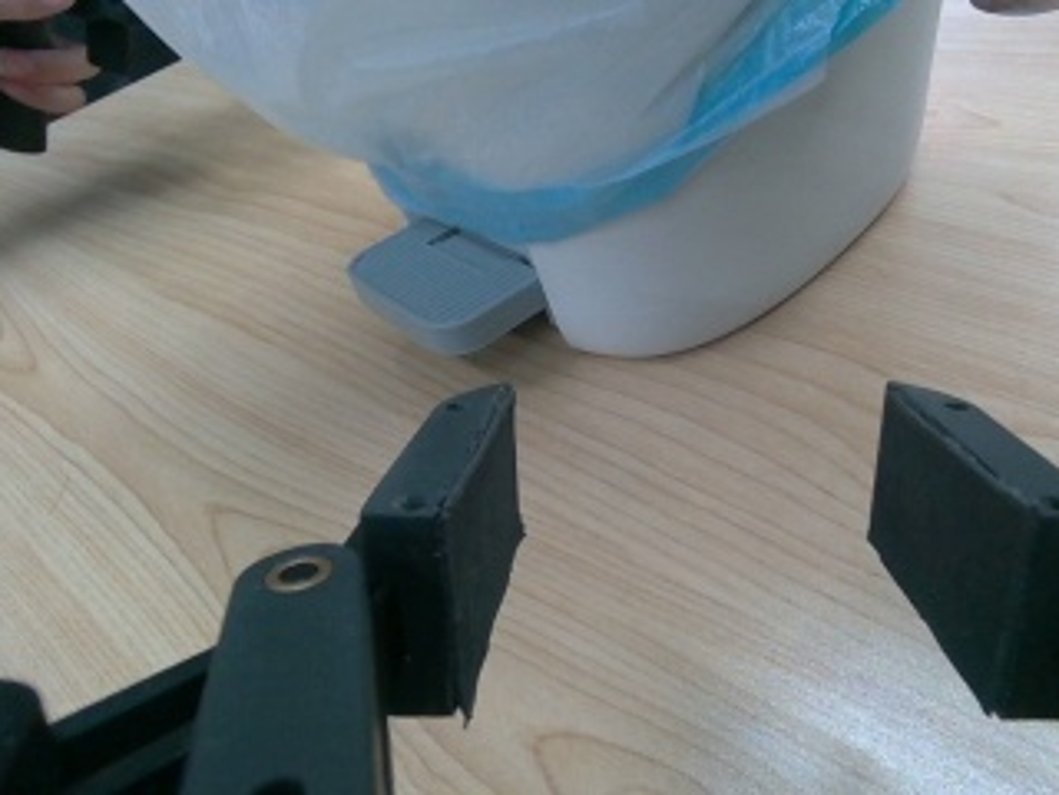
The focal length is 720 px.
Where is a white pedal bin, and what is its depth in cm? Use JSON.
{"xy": [762, 216], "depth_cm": 19.9}
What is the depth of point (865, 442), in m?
0.19
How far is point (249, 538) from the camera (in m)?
0.20
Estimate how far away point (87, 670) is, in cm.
18.3
